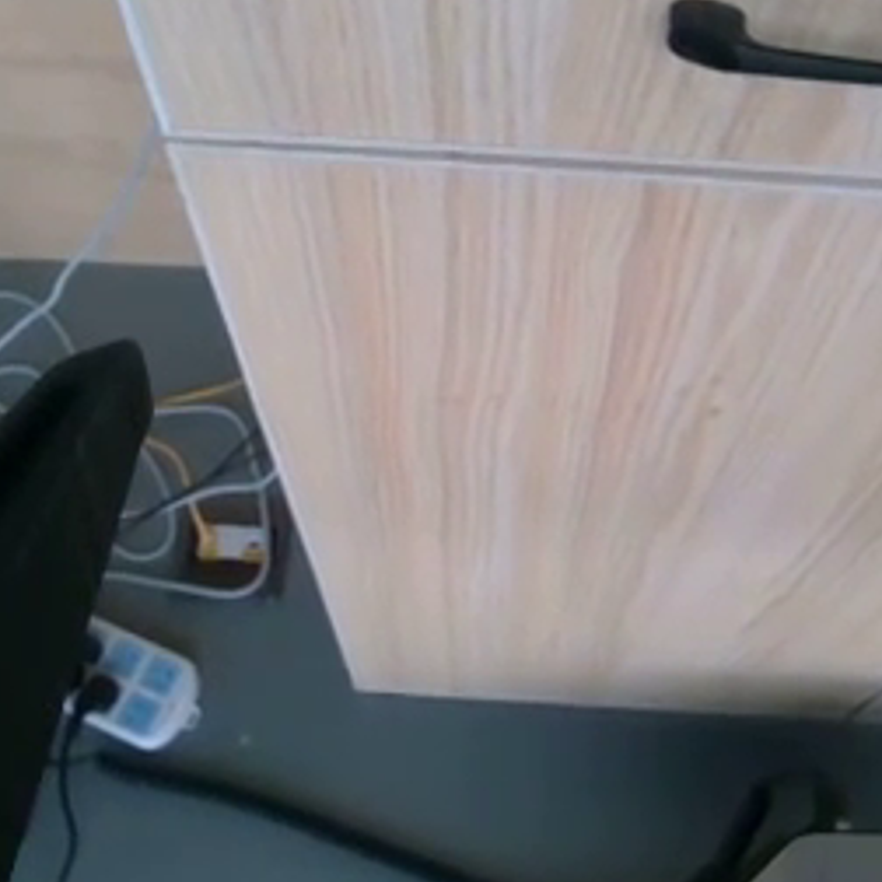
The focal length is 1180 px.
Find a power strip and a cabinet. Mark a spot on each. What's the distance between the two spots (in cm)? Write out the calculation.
Power strip: pixel (145, 691), depth ~ 100.8 cm
Cabinet: pixel (554, 404), depth ~ 53.0 cm
Offset in the image plane ~ 41.3 cm
Depth offset = 100.8 - 53.0 = 47.8 cm
Straight-line distance = sqrt(offset in the image plane**2 + depth offset**2) = sqrt(41.3**2 + 47.8**2) = 63.2 cm
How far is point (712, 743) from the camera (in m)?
1.030
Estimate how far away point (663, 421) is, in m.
0.540
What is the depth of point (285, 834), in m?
0.983
